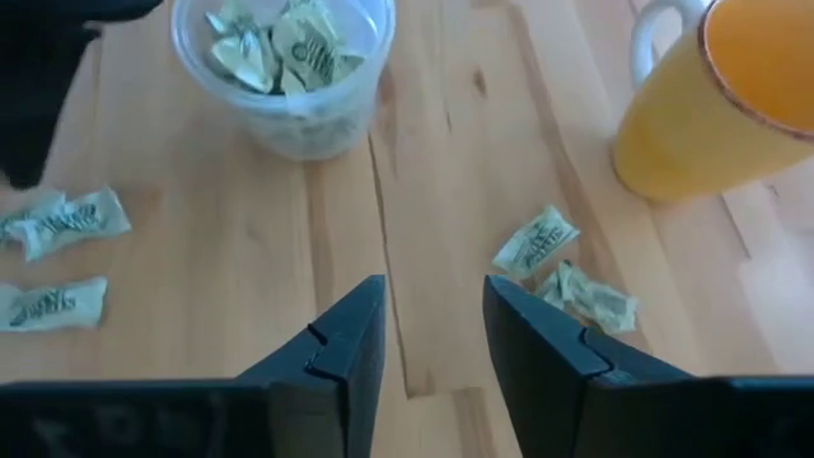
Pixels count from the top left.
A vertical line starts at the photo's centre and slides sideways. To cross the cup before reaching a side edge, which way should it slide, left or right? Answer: Right
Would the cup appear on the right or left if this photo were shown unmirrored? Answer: Right
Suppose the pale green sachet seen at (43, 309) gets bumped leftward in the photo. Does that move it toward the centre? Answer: No
